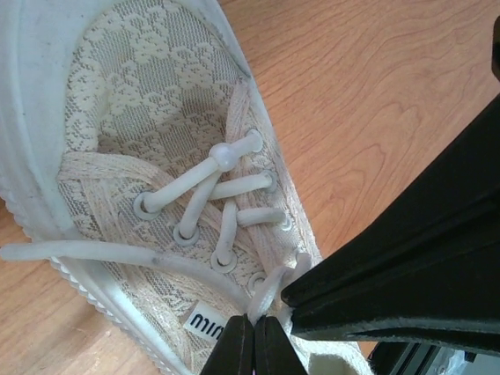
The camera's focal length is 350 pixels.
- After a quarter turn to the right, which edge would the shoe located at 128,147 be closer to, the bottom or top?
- top
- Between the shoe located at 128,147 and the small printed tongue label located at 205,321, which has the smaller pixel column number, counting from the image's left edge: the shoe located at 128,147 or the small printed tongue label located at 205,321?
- the shoe
